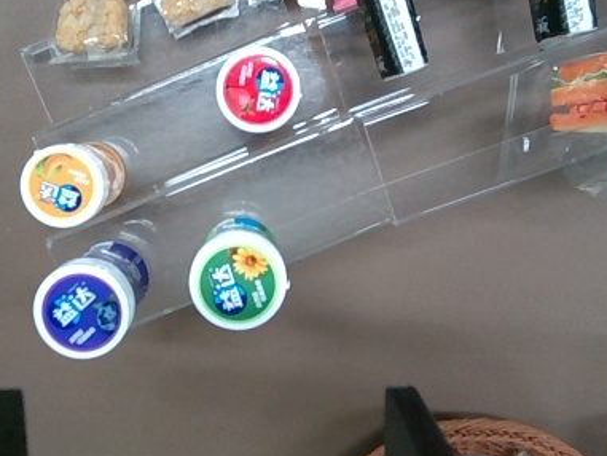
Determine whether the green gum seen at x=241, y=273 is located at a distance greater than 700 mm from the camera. No
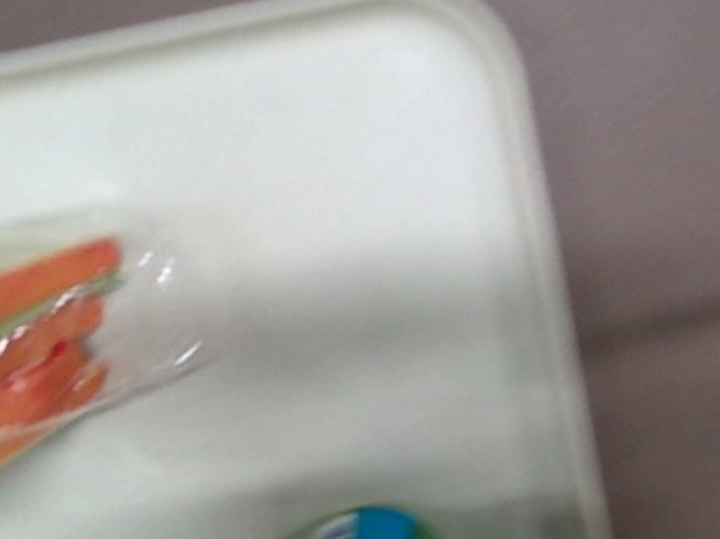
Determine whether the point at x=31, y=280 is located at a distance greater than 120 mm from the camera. Yes
